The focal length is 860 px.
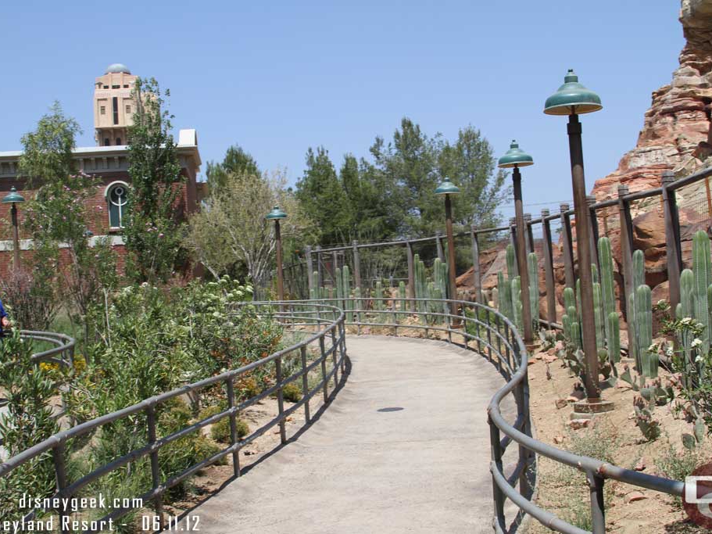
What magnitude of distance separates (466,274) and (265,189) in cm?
1604

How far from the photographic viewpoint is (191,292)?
50.9 ft

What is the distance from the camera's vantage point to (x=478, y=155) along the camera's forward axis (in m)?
62.1

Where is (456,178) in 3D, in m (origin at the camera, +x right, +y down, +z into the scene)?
(7.10, -6.22, 60.30)

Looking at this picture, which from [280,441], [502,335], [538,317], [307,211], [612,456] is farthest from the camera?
[307,211]

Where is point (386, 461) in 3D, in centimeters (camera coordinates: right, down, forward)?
(32, 204, 900)

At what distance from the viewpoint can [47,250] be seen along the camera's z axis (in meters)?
27.4

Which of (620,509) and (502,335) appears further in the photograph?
(502,335)

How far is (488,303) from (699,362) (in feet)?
50.2

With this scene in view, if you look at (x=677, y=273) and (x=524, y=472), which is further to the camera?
(x=677, y=273)

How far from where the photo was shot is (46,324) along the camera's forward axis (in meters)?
19.6

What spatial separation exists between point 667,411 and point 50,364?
26.8ft

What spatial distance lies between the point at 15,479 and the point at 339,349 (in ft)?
34.7

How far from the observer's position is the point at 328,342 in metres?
19.5

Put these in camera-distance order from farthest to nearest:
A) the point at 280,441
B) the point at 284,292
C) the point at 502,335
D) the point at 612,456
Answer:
the point at 284,292, the point at 502,335, the point at 280,441, the point at 612,456

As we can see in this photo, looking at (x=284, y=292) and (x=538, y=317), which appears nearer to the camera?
(x=538, y=317)

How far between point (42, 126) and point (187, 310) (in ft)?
96.8

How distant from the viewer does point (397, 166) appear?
5981 centimetres

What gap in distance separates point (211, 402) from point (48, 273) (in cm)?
1169

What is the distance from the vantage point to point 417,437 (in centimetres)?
1018

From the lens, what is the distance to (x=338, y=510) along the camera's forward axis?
7180 mm

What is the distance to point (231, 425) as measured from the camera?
8.33 meters

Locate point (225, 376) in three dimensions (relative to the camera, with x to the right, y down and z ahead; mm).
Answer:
(-1222, 1025, 8026)
